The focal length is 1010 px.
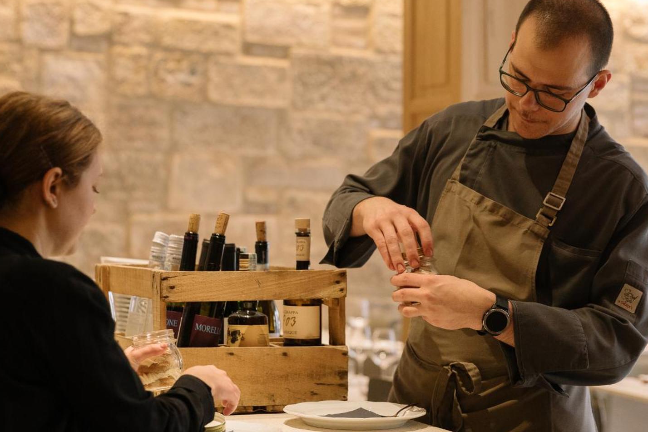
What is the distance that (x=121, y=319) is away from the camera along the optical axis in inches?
104

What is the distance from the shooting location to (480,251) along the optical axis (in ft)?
7.08

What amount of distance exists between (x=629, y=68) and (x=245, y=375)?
231 inches

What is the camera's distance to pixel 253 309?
2464mm

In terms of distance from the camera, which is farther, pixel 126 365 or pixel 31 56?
pixel 31 56

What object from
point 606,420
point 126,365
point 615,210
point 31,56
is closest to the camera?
point 126,365

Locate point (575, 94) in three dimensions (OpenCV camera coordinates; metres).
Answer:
(0.52, -0.25, 2.06)

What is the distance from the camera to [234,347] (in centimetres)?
215

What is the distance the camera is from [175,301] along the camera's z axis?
2.10m

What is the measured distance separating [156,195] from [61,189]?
16.4ft

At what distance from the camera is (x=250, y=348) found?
2.14m

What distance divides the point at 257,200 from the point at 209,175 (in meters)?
0.36

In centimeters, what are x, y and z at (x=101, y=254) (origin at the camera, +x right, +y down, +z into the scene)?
(-140, 24, 634)

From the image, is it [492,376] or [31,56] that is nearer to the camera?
[492,376]

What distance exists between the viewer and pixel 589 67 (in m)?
2.07

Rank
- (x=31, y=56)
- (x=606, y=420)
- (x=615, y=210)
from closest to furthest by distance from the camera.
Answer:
1. (x=615, y=210)
2. (x=606, y=420)
3. (x=31, y=56)

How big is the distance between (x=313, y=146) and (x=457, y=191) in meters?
4.53

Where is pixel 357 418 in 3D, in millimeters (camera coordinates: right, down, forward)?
(66, 399, 1990)

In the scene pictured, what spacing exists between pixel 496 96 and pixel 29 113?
3.13 m

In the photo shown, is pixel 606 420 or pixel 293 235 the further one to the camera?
pixel 293 235

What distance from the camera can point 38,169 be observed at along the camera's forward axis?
4.87ft

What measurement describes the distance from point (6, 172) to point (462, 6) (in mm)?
3204

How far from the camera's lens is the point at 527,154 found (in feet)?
7.21
